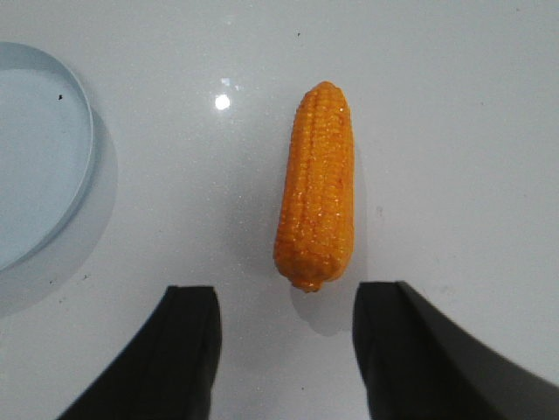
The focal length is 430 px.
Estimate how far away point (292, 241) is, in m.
0.238
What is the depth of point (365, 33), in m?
0.329
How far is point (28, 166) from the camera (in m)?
0.315
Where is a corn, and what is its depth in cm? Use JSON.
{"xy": [313, 248], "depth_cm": 23.3}
